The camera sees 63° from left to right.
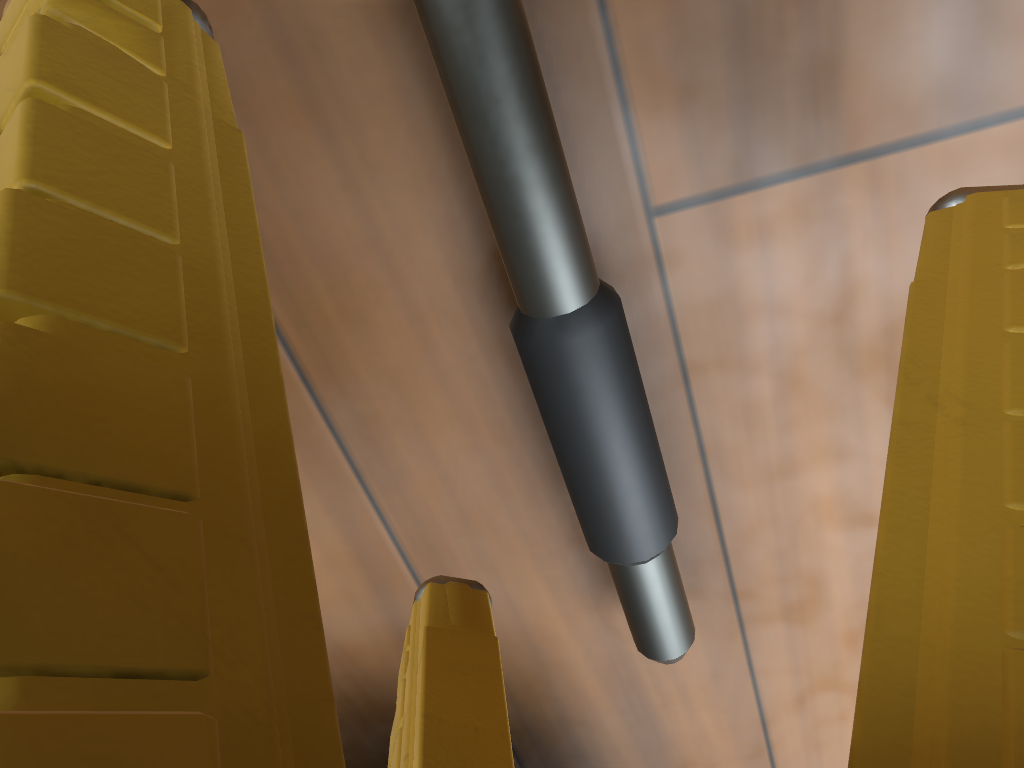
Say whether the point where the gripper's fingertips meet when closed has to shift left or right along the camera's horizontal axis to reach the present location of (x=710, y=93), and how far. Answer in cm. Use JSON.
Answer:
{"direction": "right", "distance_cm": 3.2}

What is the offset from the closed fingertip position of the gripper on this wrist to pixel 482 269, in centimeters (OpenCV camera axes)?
(-0.9, -1.4, 3.2)

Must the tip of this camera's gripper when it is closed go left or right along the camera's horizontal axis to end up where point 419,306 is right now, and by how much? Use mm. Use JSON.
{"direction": "left", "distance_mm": 22}

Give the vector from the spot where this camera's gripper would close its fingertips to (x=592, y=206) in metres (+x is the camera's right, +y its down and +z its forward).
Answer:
(0.012, -0.025, 0.024)

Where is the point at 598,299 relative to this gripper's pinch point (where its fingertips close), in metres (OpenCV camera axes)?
(0.013, -0.007, 0.019)

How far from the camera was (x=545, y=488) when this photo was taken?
20.4 cm

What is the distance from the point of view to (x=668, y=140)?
0.498 feet

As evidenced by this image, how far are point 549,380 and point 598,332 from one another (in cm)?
1.4

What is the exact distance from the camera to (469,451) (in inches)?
7.75

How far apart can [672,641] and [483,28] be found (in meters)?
0.148

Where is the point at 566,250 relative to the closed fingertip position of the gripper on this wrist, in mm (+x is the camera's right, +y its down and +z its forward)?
(7, -15, 11)

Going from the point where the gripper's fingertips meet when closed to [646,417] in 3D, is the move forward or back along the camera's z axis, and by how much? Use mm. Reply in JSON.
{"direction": "forward", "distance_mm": 35}

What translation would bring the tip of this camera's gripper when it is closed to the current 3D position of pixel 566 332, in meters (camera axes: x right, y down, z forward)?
(0.007, -0.001, 0.017)

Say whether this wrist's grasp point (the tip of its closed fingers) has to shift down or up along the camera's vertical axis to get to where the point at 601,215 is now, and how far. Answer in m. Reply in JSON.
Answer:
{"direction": "up", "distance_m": 0.024}

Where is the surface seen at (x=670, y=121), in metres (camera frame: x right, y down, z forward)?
(0.028, -0.047, 0.150)

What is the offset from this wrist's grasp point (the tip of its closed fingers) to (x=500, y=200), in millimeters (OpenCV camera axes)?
(-5, -22, 5)

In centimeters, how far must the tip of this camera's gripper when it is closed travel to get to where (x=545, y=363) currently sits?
2.2

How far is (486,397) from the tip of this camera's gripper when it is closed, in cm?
5.4

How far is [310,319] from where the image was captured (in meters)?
0.175
